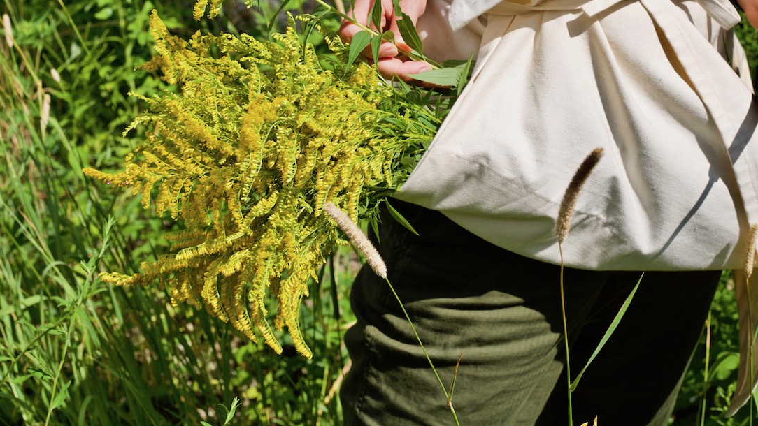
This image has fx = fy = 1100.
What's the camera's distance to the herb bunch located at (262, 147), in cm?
88.2 cm
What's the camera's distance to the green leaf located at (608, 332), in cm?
87.4 cm
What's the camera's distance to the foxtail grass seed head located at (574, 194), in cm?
82.2 cm
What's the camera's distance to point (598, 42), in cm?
93.3 cm
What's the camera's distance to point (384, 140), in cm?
93.2 cm
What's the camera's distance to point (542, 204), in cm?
89.7 cm
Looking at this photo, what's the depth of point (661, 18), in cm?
94.4 cm
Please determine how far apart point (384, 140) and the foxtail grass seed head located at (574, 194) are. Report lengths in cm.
18.1 cm
